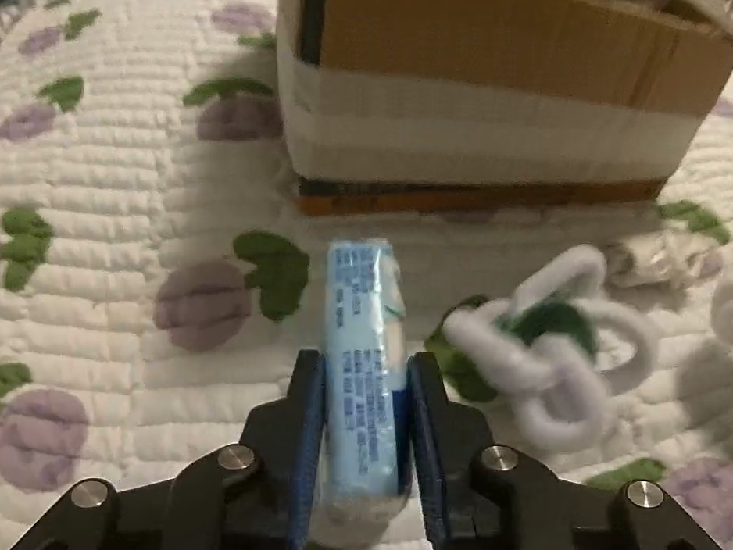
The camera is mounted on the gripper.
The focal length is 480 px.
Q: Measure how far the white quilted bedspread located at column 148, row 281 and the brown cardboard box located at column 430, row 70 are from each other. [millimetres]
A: 141 mm
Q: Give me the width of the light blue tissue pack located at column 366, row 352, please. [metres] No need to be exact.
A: 0.02 m
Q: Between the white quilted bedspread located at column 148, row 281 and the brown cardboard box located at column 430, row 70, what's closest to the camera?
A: The brown cardboard box
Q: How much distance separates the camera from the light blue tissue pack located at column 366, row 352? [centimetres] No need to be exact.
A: 11 cm
